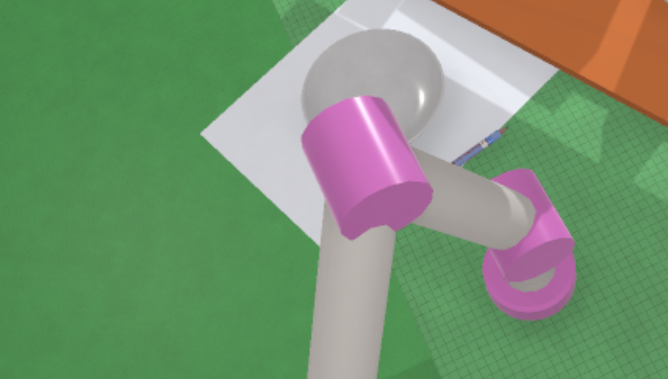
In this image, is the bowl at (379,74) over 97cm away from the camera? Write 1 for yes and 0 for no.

1

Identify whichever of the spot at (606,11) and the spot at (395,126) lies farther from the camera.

the spot at (606,11)

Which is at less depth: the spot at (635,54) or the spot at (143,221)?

Should be the spot at (635,54).

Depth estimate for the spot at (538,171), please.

It's about 112.3cm away.

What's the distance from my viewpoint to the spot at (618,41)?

Somewhere near 115.2cm.

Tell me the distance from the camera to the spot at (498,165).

The spot at (498,165) sits about 113.8cm away.

